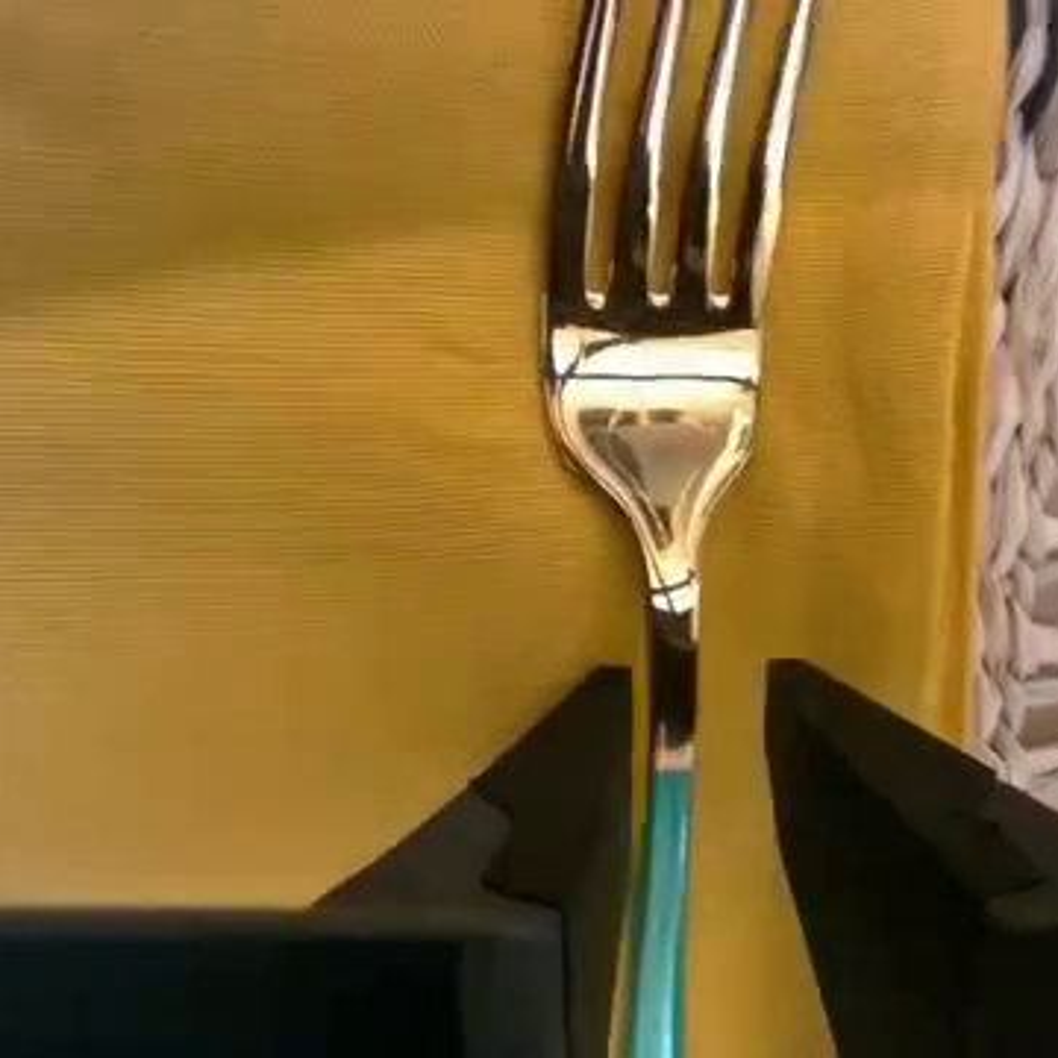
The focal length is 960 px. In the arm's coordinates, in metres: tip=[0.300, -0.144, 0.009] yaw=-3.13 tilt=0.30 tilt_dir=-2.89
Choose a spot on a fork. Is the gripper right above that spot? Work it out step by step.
Fork: pixel (665, 295)
Going straight down, the gripper lands at: (696, 696)
Error right in the picture ≈ -0.003 m
Error up in the picture ≈ 0.046 m
Picture right, in the arm's axes = (cos(yaw), sin(yaw)) = (cos(-3.13), sin(-3.13)) = (-1.000, -0.012)
Picture up, in the arm's axes = (-sin(yaw), cos(yaw)) = (0.012, -1.000)
Move = error right · picture right + error up · picture up = -0.003 · (-1.000, -0.012) + 0.046 · (0.012, -1.000) = (0.004, -0.046) m
Goal = tip + move = (0.300, -0.144) + (0.004, -0.046) = (0.304, -0.190) m
Length of the move = √(0.004² + (-0.046)²) = 0.046 m
Lined up (within 0.02 m)? 0.046 ≥ 0.02, so no
